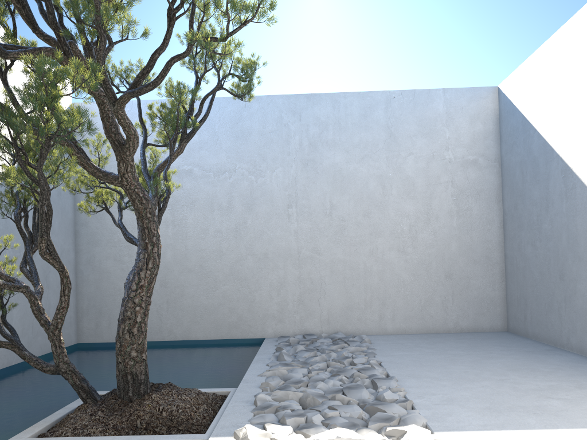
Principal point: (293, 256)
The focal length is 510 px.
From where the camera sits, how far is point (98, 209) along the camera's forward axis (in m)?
5.79

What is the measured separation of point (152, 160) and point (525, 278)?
3.79 meters

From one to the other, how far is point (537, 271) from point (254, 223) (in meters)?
2.96

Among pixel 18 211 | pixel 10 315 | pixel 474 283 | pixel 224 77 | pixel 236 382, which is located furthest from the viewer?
pixel 474 283

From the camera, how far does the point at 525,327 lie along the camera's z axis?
5.18 meters

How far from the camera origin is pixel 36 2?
2.83 meters

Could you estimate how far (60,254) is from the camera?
5431 millimetres

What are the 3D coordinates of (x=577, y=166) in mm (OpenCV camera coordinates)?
(2302, -732, 4109)

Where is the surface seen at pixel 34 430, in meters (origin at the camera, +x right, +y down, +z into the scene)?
(-1.34, 0.90, 2.62)

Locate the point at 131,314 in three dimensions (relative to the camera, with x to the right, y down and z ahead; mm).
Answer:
(-864, 310, 2704)

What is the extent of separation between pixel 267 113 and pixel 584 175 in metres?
3.28

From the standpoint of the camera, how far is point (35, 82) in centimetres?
206

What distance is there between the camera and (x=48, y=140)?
213 centimetres

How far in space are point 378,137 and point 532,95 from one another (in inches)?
62.8

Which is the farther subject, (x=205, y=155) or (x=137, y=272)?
(x=205, y=155)

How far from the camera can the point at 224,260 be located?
18.8ft

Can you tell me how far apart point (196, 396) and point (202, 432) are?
1.41 feet

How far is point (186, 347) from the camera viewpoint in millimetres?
5520

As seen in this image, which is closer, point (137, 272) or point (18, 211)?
point (137, 272)

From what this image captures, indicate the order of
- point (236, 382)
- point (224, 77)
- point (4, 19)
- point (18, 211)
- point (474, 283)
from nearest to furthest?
point (4, 19) → point (18, 211) → point (224, 77) → point (236, 382) → point (474, 283)

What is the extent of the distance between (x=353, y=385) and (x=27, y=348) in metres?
3.27

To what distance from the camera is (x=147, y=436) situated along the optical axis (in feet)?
8.07

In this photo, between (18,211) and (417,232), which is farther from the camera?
(417,232)
